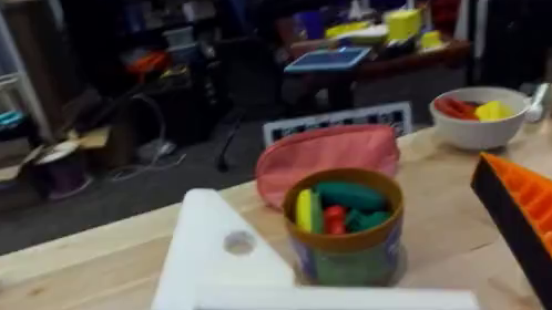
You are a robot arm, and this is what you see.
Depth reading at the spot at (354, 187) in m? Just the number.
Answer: 0.50
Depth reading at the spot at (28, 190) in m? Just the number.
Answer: 2.79
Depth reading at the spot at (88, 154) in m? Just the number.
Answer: 3.04
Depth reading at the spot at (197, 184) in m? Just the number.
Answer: 2.61
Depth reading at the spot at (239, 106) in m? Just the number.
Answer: 2.43
